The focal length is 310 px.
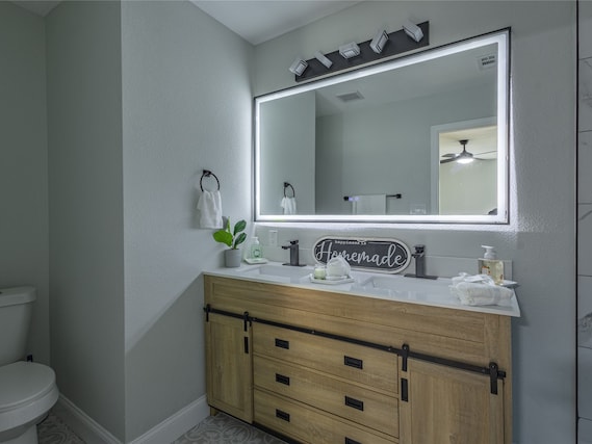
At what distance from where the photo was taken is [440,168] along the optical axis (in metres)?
1.69

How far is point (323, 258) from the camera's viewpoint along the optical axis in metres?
1.98

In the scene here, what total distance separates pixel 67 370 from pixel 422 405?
6.54ft

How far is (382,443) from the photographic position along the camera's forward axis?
1.32 metres

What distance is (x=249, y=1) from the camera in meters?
1.83

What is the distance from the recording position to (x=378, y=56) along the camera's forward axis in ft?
5.89

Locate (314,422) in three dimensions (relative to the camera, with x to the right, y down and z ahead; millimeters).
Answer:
(88, 966, 1488)

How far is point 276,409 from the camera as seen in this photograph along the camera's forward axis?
1604mm

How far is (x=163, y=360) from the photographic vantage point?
1.66 metres

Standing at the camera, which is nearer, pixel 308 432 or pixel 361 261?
pixel 308 432

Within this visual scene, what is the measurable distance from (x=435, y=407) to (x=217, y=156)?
1.74 meters

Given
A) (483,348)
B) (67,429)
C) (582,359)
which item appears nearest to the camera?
(483,348)

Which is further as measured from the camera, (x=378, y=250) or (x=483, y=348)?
(x=378, y=250)

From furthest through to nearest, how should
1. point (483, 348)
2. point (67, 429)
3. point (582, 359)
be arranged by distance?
1. point (67, 429)
2. point (582, 359)
3. point (483, 348)

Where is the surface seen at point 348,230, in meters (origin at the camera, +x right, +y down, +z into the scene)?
(0.32, 0.05, 1.92)

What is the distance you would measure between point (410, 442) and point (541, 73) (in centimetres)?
168

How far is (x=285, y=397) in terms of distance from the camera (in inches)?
61.9

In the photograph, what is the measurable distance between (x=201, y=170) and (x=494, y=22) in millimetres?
1693

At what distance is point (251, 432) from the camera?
1747mm

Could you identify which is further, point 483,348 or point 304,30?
point 304,30

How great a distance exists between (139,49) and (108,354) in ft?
5.17

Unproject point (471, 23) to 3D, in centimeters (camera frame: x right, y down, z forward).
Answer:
(87, -98, 157)

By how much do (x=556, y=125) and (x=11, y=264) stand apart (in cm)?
298
